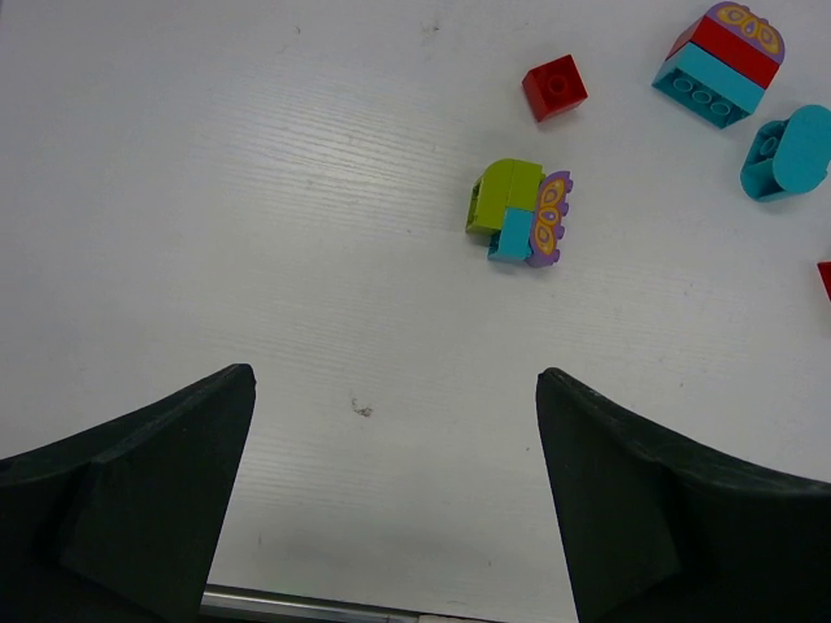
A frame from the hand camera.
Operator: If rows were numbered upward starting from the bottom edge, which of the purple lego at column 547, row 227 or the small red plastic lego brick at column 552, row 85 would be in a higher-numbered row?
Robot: the small red plastic lego brick
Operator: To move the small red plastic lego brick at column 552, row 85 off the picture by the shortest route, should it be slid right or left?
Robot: right
